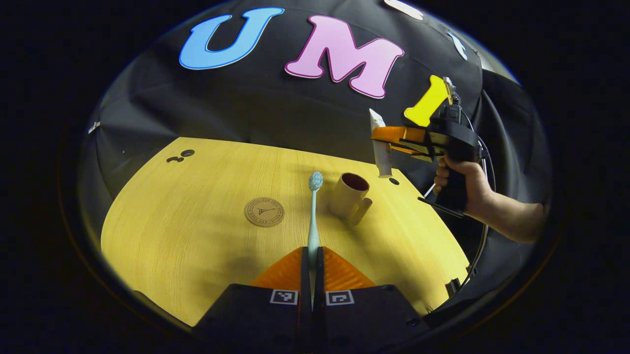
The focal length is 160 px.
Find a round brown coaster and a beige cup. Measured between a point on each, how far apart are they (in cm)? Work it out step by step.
Round brown coaster: pixel (264, 212), depth ≈ 32.4 cm
Beige cup: pixel (349, 195), depth ≈ 33.3 cm
Offset across the image ≈ 18.9 cm
Depth offset = 33.3 - 32.4 = 0.9 cm
Total distance = √(offset across the image² + depth offset²) = √(18.9² + 0.9²) = 18.9 cm
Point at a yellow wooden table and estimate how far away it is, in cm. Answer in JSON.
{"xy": [187, 236], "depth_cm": 20.7}
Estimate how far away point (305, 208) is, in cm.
37.1
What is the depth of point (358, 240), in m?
0.318
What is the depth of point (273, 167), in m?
0.486
